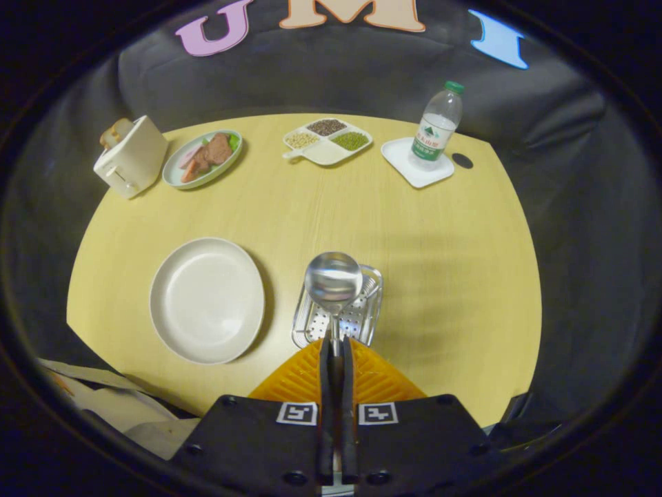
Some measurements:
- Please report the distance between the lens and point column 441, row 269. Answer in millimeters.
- about 326 mm
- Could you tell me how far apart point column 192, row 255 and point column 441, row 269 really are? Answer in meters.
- about 0.413 m
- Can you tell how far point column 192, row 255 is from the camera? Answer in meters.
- about 0.334 m
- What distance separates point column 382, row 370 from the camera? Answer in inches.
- about 3.7 in
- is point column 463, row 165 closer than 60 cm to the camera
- yes
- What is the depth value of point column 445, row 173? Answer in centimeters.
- about 40.6 cm
